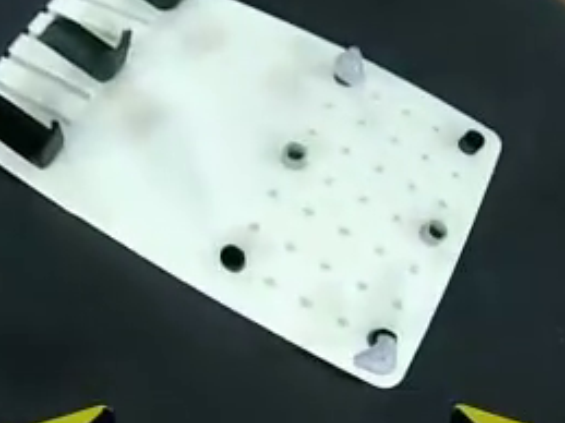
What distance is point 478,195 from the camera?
236 millimetres

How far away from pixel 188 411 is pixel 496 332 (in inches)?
6.45

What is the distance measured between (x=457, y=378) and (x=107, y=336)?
0.178 metres

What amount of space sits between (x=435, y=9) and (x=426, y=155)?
0.118 meters

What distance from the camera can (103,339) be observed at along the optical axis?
0.211 meters

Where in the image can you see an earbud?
(380, 349)

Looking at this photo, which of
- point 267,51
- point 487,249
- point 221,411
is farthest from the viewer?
point 267,51

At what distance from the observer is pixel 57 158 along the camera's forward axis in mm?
229

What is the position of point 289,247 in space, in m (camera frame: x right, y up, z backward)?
(0.003, -0.017, -0.222)

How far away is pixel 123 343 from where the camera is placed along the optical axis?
211 mm

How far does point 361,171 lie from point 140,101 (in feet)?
0.409

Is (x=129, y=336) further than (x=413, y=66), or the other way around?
(x=413, y=66)

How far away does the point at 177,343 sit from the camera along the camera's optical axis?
8.36 inches

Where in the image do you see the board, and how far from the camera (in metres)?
(195, 116), 0.240 metres

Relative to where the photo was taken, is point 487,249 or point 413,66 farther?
point 413,66

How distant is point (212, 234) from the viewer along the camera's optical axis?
22.2cm

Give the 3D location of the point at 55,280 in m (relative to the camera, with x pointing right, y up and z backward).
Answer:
(-0.118, -0.033, -0.217)

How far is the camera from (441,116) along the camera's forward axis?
24.9 centimetres

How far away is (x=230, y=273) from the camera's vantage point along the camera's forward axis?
0.217 m
